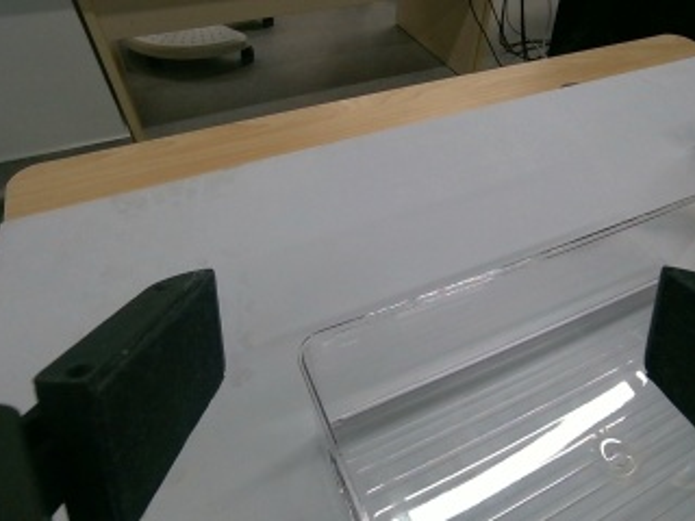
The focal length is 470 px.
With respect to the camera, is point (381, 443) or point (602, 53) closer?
point (381, 443)

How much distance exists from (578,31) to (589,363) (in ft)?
4.670

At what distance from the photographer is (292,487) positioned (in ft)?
0.704

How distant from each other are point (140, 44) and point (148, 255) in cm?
168.2

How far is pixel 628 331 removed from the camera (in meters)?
0.263

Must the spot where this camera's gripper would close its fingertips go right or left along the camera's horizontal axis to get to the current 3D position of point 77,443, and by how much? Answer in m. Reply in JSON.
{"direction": "left", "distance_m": 0.053}

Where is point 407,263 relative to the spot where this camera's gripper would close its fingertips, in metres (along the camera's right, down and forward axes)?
(0.021, -0.005, 0.193)

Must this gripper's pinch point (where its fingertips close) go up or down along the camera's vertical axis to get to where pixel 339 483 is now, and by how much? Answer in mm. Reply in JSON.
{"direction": "down", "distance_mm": 94}

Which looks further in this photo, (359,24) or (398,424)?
(359,24)

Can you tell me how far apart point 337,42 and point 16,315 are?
189.0cm

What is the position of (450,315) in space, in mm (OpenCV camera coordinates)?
(62, 33, 276)

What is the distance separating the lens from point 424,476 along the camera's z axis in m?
0.215

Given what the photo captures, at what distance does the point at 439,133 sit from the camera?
0.408m

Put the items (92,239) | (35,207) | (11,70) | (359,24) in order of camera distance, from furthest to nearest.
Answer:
(359,24) > (11,70) > (35,207) > (92,239)

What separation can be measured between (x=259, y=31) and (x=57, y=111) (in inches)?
39.90

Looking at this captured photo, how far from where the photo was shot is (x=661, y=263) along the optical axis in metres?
0.300

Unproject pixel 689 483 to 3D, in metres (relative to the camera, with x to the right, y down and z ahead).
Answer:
(0.159, 0.104, 0.206)

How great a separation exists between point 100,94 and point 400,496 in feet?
4.428

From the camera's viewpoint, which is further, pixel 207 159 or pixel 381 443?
pixel 207 159

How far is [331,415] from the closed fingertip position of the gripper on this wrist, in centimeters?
14.5

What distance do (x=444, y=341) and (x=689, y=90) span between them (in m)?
0.427

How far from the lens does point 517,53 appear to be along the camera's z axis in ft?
5.662

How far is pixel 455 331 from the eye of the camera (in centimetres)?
26.9

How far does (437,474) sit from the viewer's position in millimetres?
215

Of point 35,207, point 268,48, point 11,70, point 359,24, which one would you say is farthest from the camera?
point 359,24

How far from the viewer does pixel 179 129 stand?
151.1cm

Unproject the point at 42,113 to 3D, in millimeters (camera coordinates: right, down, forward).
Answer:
(-765, -370, 1241)
